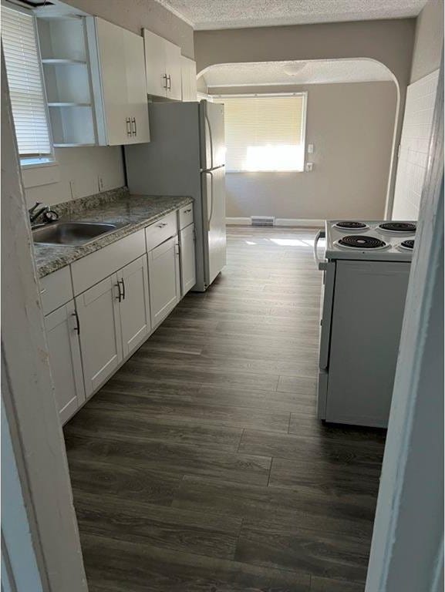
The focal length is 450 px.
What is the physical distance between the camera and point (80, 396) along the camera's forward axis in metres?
2.32

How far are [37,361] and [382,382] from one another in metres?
1.91

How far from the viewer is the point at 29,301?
0.67m

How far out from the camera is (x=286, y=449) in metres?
2.17

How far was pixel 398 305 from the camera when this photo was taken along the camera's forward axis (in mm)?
2105

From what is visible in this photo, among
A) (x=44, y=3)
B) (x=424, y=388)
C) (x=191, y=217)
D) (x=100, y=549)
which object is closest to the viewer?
(x=424, y=388)

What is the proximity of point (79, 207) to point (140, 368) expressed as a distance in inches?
49.8

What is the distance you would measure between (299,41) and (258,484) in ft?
14.2

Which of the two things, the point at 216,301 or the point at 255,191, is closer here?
the point at 216,301

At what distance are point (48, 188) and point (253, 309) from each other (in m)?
1.91

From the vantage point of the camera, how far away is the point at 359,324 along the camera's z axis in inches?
85.6

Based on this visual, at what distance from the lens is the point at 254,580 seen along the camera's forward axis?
152cm

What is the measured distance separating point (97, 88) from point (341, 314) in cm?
211

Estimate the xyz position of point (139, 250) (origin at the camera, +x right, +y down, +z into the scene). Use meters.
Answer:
(-0.54, -0.30, 2.94)

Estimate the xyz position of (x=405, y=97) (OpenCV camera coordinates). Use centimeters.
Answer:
(181, -196, 441)

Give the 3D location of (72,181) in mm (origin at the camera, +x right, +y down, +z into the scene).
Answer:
(-1072, -816, 3176)

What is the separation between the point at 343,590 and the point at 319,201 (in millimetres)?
6458

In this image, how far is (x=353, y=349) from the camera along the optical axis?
2.21 m

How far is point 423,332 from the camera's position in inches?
21.3

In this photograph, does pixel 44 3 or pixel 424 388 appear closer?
pixel 424 388

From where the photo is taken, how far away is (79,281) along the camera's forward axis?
222cm

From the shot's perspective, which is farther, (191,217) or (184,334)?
(191,217)

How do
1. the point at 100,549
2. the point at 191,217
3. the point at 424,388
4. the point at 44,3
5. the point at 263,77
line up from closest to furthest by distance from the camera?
the point at 424,388, the point at 100,549, the point at 44,3, the point at 191,217, the point at 263,77
